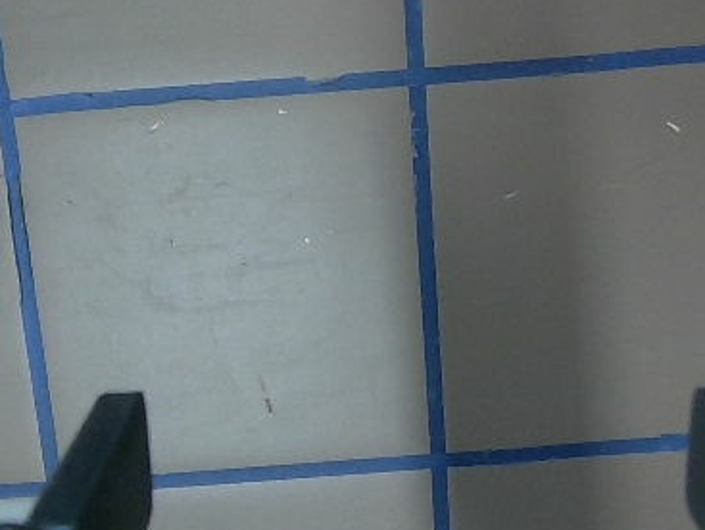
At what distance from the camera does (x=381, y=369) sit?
556 mm

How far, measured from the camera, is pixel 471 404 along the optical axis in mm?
562

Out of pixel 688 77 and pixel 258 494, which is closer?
pixel 688 77

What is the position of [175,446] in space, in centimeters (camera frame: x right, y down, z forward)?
(-10.9, 11.2, 56.8)

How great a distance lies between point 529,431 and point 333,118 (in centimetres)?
22.9

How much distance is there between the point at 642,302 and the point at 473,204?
120mm

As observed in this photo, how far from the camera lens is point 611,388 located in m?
0.560

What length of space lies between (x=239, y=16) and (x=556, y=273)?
0.240m

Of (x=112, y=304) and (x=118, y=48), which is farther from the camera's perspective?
(x=112, y=304)

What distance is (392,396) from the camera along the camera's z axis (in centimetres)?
56.0

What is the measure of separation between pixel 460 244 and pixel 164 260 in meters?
0.176

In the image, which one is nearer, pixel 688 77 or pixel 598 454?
pixel 688 77

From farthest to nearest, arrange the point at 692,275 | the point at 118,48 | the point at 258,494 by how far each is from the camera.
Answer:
the point at 258,494
the point at 692,275
the point at 118,48

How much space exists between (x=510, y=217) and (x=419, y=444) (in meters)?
0.153

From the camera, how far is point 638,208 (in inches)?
20.88

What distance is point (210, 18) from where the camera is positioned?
0.501 metres

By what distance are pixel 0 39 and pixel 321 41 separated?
0.600ft

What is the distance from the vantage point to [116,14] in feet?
1.640

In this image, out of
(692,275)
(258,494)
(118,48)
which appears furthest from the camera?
(258,494)

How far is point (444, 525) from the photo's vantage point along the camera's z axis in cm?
58.3

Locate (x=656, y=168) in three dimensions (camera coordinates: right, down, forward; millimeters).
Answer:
(178, -57, 524)

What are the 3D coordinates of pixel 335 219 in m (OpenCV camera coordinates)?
(-0.010, -0.027, 0.531)

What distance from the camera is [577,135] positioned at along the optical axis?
20.43 inches
